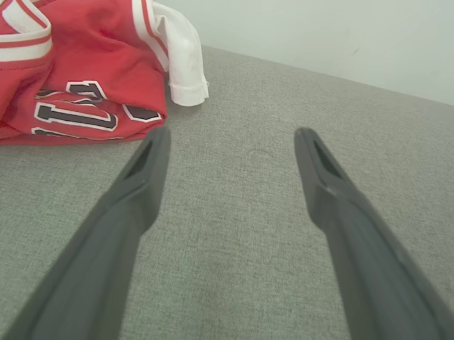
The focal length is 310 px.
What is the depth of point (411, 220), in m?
0.241
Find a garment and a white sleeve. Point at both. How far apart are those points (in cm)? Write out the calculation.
Garment: at (31, 64), depth ≈ 19.2 cm
White sleeve: at (173, 27), depth ≈ 25.7 cm
Gap across the image ≈ 9.1 cm
Depth gap = 25.7 − 19.2 = 6.5 cm
Straight-line distance = √(gap across the image² + depth gap²) = √(9.1² + 6.5²) = 11.2 cm
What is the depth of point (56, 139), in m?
0.238
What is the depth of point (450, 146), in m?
0.347
